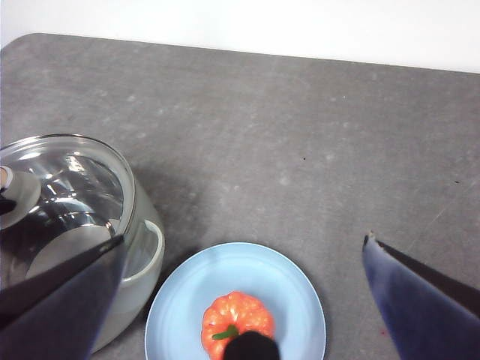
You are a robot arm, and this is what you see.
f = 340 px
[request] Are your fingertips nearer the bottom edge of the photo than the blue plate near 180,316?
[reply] no
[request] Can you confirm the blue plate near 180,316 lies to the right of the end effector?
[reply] no
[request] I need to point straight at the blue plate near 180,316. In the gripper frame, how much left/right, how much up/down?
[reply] left by 7.8 centimetres / down by 22.9 centimetres
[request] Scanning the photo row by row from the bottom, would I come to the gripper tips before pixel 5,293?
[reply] no
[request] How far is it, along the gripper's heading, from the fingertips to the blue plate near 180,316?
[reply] 20.5 centimetres
